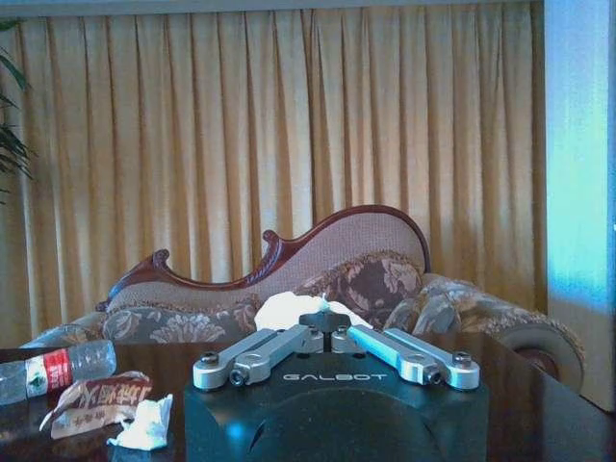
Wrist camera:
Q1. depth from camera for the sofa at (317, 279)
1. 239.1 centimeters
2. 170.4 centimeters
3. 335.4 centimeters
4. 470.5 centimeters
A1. 2

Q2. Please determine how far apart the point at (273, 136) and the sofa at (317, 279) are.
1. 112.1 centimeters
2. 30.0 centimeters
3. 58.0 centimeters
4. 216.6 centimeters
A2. 1

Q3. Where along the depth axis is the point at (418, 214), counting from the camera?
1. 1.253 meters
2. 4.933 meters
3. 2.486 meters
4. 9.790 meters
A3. 3

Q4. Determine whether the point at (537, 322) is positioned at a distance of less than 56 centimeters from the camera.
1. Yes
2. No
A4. 2

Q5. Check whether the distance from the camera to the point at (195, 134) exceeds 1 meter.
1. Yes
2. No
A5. 1

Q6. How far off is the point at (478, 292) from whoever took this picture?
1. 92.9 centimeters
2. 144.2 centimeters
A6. 2

